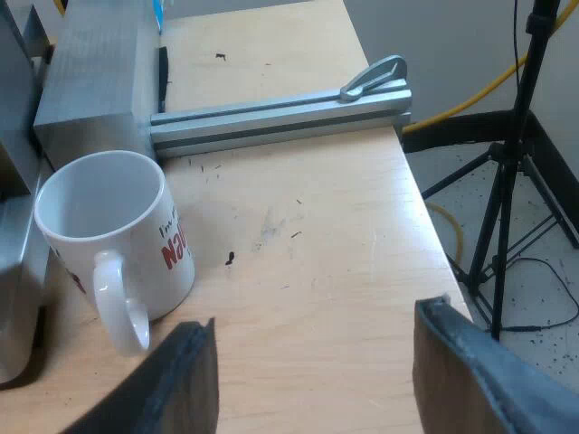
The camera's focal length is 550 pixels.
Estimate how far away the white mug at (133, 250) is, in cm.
37.6
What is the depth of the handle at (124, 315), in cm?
34.2
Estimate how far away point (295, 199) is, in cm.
47.0
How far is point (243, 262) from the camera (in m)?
0.427
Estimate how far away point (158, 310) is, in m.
0.390
